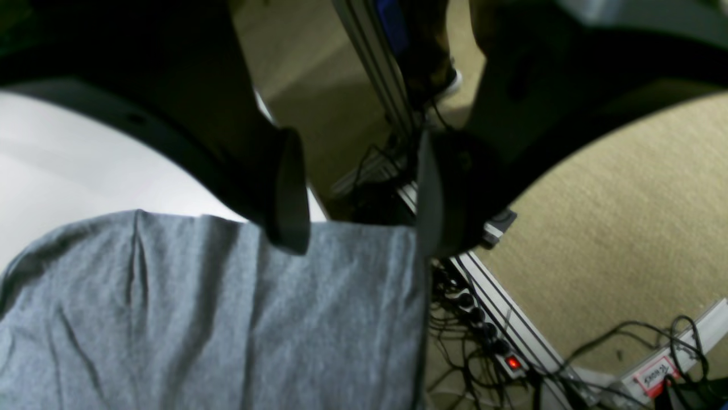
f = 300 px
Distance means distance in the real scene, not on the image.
the spot at (x=663, y=278) to the spot at (x=503, y=324) dist: 36 cm
the spot at (x=106, y=342) camera depth: 21 cm
camera depth of the spot at (x=693, y=222): 68 cm
the spot at (x=707, y=255) distance from lens: 65 cm
